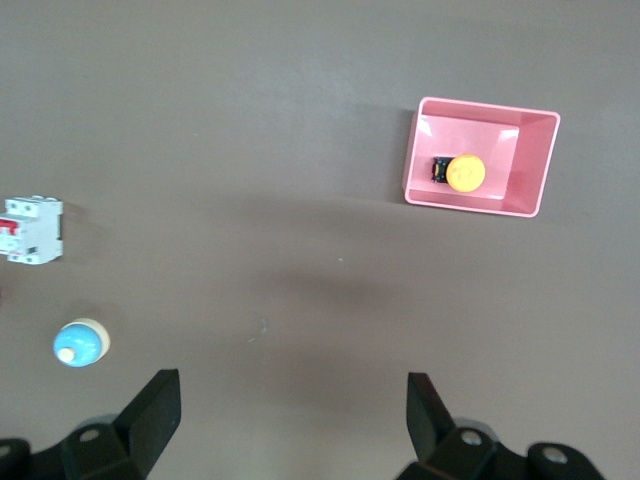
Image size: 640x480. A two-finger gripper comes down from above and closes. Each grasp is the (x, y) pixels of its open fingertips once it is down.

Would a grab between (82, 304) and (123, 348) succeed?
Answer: No

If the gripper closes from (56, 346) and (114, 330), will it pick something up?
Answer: Yes

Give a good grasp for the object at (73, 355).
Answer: [[65, 318], [106, 361]]

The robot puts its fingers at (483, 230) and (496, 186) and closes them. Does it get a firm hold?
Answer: Yes

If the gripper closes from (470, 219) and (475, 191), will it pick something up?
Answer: Yes

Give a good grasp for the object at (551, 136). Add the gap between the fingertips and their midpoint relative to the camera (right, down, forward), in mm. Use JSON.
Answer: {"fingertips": [[477, 124], [482, 97]], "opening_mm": 28, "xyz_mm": [171, -142, 418]}

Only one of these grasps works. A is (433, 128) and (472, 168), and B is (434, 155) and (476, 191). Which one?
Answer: B

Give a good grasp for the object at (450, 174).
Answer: [[450, 197], [463, 144]]

